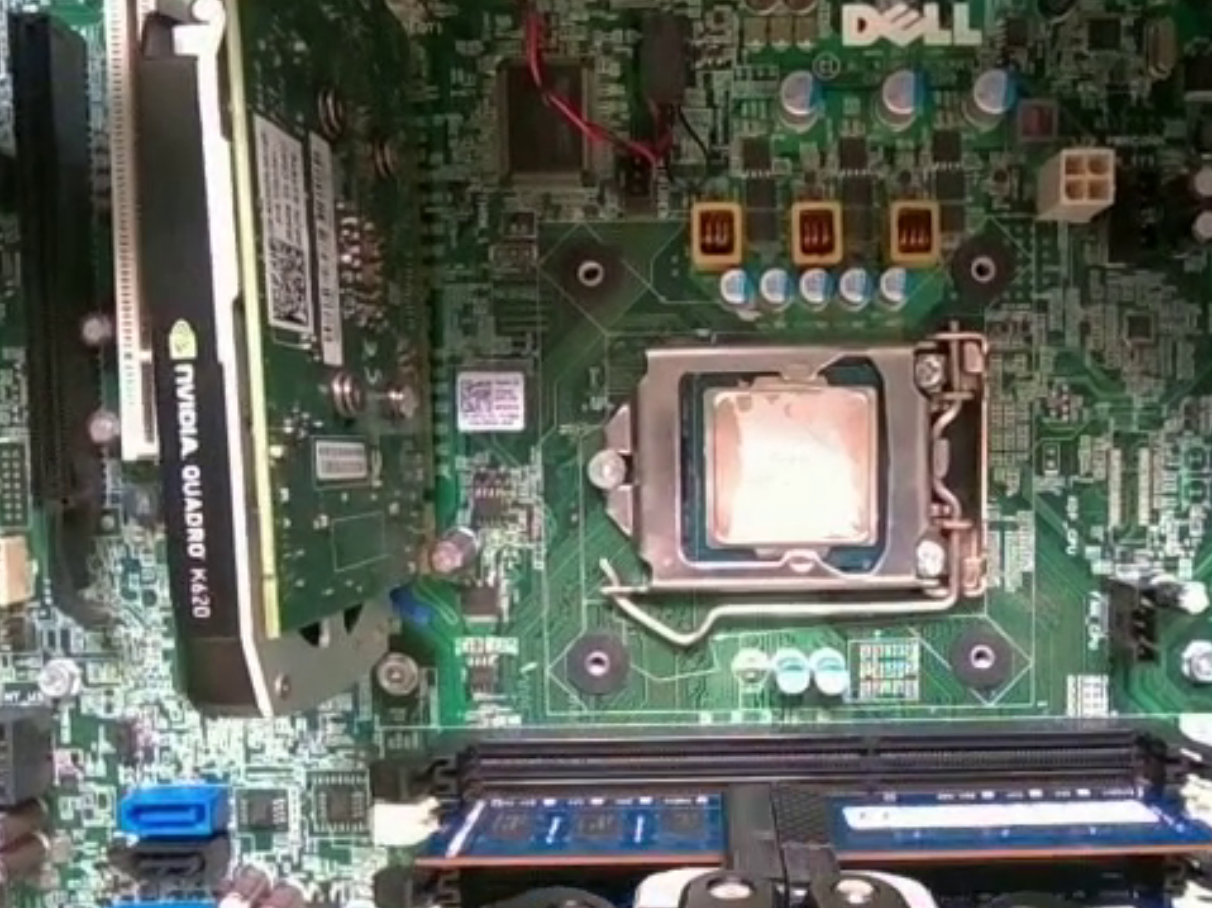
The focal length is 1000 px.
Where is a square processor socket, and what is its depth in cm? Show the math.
Location: (793, 481)
Opposite edges: (708, 466), (875, 462)
Apparent span = sqrt((875 - 708)**2 + (466 - 462)**2) = 167 px
Actual span ~ 3.1 cm
Depth = focal length * actual span / apparent span = 1000 * 3.1 / 167 = 18.6 cm
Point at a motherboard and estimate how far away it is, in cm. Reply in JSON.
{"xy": [545, 317], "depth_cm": 19.2}
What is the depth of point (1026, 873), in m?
0.170
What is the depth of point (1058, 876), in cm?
17.2
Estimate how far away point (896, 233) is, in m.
0.184
